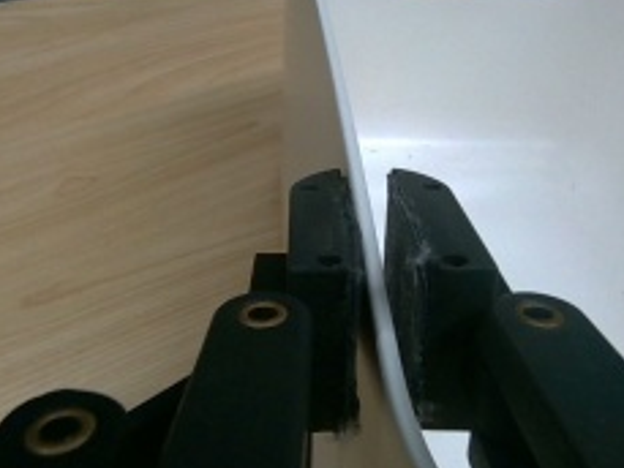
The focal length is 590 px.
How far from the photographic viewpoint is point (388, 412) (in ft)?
0.249

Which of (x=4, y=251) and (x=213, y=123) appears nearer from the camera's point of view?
(x=4, y=251)

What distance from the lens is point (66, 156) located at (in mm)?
299

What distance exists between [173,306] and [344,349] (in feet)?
0.581

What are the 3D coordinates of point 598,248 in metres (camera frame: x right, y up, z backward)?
(0.130, -0.007, -0.270)

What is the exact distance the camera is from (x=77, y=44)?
1.199ft

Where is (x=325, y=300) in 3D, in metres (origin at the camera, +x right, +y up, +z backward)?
(0.002, -0.009, -0.079)

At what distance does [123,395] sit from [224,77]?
0.676 feet

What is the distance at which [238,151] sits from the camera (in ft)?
1.024

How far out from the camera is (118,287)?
25.0 cm

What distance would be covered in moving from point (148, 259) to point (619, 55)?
237 millimetres

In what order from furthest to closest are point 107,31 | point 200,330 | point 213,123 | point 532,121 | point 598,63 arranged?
1. point 107,31
2. point 213,123
3. point 532,121
4. point 598,63
5. point 200,330

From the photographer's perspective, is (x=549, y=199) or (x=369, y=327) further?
(x=549, y=199)

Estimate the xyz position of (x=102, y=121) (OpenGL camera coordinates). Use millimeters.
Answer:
(-114, 62, -319)

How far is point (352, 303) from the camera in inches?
3.18

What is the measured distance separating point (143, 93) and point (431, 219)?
0.938 ft

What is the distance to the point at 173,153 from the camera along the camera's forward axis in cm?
30.6

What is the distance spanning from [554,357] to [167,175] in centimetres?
25.5

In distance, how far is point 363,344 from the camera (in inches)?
3.35

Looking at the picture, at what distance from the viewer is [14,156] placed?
0.970ft

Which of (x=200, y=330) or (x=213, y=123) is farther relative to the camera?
(x=213, y=123)

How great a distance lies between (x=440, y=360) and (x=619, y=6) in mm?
255

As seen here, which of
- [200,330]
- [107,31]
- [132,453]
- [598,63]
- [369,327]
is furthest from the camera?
[107,31]
